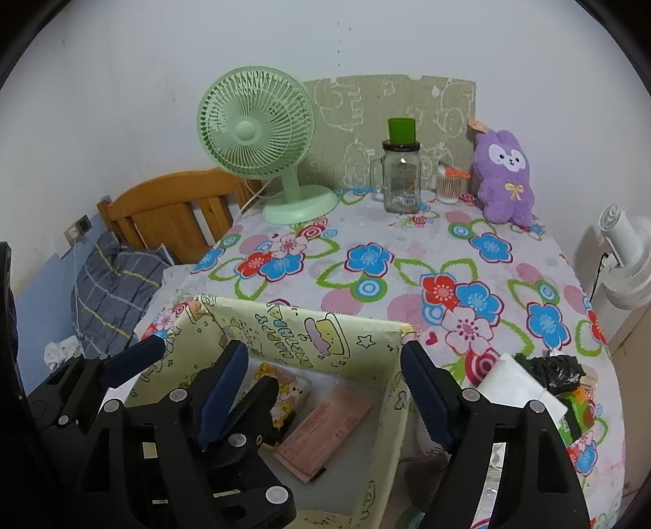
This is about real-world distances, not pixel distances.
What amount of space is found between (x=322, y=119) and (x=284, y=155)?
218 mm

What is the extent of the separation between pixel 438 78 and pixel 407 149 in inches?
9.02

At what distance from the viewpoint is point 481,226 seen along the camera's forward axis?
1.338 feet

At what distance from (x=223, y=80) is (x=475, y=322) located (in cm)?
51.5

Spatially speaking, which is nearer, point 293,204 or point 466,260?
point 466,260

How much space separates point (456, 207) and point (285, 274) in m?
0.386

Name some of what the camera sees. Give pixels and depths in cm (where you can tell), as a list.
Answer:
- pink pack (325,427): 18.9 cm
- yellow cartoon-print box (358,337): 18.0 cm
- purple plush bunny (507,179): 36.8 cm
- black bag (558,372)
- cotton-swab tub (447,187): 46.7 cm
- yellow bear-print soft pack (284,390)

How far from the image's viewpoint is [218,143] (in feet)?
1.217

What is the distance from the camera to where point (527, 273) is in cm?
30.1

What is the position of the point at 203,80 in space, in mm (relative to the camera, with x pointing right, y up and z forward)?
(-326, 539, 462)

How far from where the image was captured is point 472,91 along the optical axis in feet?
1.190

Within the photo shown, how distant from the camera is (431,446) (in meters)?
0.173

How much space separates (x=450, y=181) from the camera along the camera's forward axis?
45.4 cm

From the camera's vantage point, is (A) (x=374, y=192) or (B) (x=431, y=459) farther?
(A) (x=374, y=192)

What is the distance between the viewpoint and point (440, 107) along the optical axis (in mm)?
416

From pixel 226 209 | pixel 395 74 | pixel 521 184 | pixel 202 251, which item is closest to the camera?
pixel 521 184

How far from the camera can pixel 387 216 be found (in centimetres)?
47.7

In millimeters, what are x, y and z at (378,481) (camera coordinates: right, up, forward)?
(28, -105, 96)
